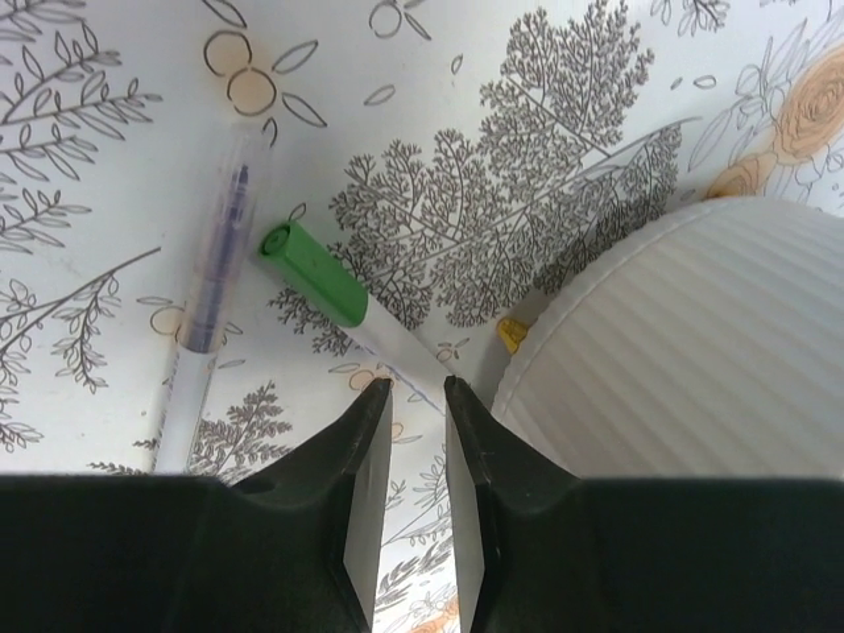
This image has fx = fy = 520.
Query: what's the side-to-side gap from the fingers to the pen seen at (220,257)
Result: Left: 0.043 m.
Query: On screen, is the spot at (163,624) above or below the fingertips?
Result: Below.
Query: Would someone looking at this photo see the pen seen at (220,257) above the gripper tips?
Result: Yes.
